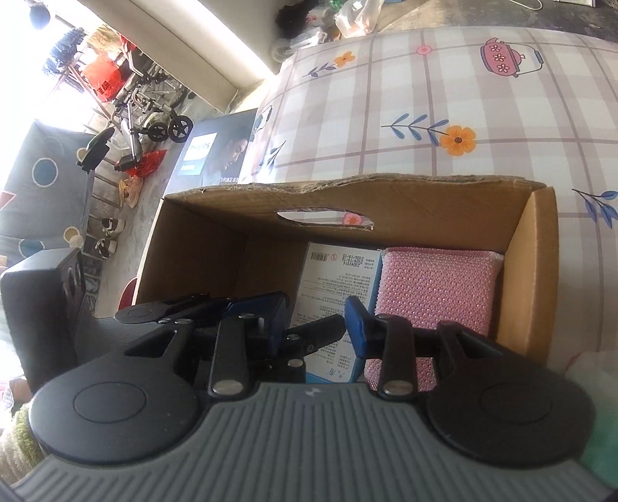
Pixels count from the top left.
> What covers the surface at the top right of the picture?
Tablecloth
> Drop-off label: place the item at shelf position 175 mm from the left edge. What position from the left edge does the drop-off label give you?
175 mm
> Which object, the spot at pixel [303, 132] or the spot at pixel [372, 476], has more distance to the camera?
spot at pixel [303, 132]
> Let me know the depth of the pink sponge @ [437, 286]. Report lengths in inches.
7.9
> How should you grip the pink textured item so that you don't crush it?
Gently, with light pressure
> Of the two, the spot at pixel [347, 70] and the spot at pixel [221, 249], which is closest to the camera?
spot at pixel [221, 249]
> Depth to the spot at pixel [421, 236], please. Report lengths in inches.
8.2
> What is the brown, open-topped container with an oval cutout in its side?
Box
